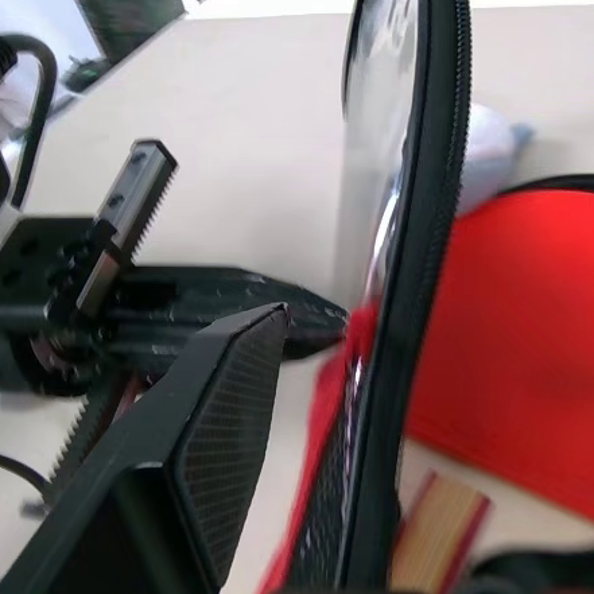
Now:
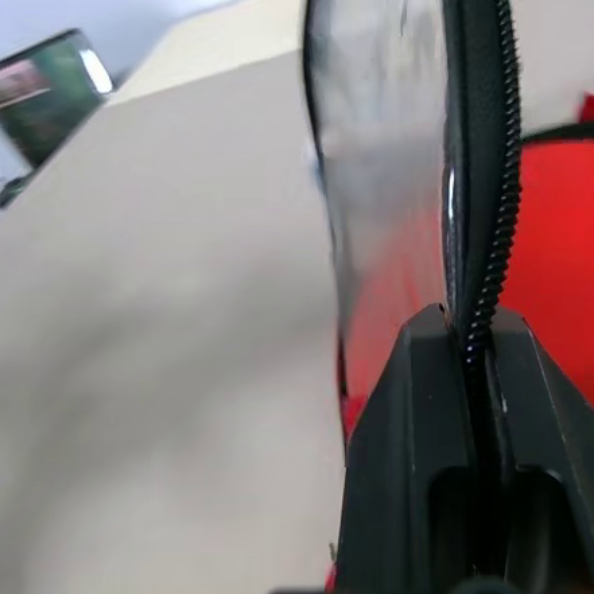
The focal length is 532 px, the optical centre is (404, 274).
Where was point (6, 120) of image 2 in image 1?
[89, 4]
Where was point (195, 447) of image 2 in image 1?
hidden
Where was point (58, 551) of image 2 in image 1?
hidden
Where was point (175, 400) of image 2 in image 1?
hidden
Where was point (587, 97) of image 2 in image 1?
out of view
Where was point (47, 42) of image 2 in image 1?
out of view
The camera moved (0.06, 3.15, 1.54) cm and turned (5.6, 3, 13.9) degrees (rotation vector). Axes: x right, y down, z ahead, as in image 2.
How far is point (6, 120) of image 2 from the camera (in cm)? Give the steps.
In image 1: (89, 4)
Lens distortion: too large to triangulate
Estimated depth ≈ 83.0 cm
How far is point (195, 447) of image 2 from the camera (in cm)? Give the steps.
In image 1: hidden, so can't triangulate
Estimated depth ≈ 25.1 cm
